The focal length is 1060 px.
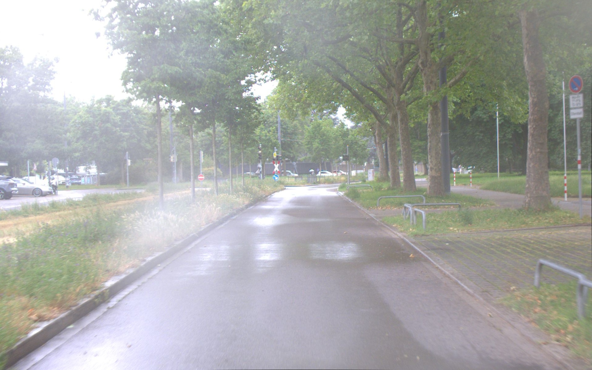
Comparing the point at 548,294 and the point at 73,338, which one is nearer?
the point at 73,338

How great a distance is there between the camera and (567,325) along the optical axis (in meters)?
9.41

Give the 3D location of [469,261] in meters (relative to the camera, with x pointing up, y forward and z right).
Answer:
(-1.22, 16.07, 2.66)

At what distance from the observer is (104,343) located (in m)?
9.19

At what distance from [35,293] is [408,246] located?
9394mm

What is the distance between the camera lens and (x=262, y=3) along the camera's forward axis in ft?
108

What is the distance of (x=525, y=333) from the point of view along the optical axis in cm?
977

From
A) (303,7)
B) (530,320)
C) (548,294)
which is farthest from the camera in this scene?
(303,7)

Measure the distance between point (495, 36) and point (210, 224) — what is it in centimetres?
1352

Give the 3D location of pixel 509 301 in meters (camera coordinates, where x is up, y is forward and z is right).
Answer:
(-1.33, 11.74, 2.39)

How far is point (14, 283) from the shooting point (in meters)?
11.3

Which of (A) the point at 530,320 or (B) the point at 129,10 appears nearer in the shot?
(A) the point at 530,320

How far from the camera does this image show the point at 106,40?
78.5ft

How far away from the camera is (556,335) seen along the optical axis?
9.42 metres

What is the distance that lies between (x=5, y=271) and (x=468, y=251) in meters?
8.54

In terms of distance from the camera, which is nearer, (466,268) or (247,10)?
(466,268)

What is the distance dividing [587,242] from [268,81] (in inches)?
1122

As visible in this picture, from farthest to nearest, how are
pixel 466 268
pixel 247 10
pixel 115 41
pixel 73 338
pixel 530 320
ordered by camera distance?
pixel 247 10
pixel 115 41
pixel 466 268
pixel 530 320
pixel 73 338

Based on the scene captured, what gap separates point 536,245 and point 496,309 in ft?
25.3

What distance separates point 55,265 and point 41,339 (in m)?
4.39

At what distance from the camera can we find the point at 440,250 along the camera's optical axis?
18.0m

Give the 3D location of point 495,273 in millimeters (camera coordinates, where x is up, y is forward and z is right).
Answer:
(-1250, 14495, 2765)

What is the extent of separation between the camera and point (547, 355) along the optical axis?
875 centimetres
